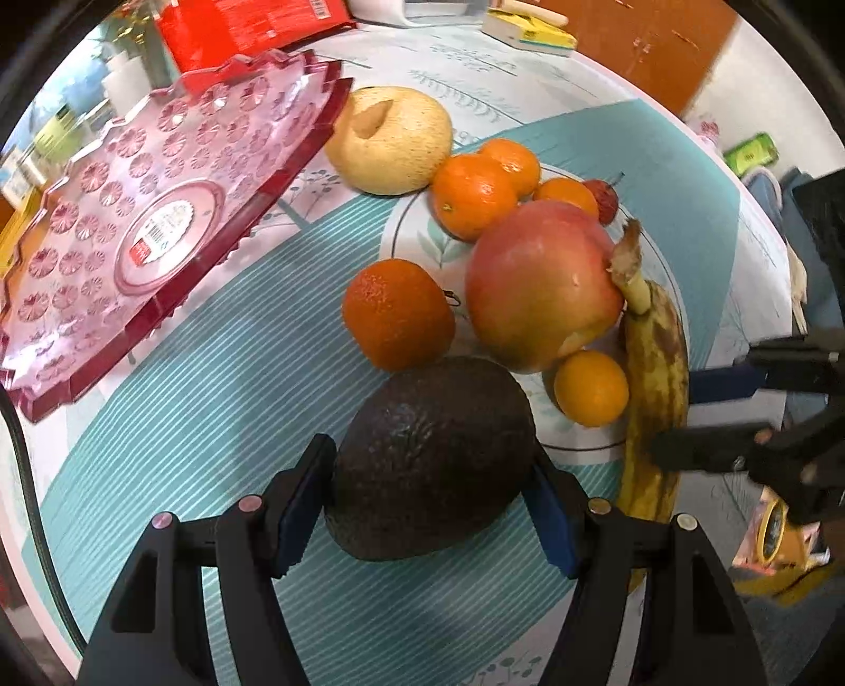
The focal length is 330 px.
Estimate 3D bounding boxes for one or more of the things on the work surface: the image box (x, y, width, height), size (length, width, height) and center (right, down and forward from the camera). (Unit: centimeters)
- yellow round fruit: [554, 350, 76, 78], [3.2, 2.7, 3.3], [6.9, 2.2, 12.9] cm

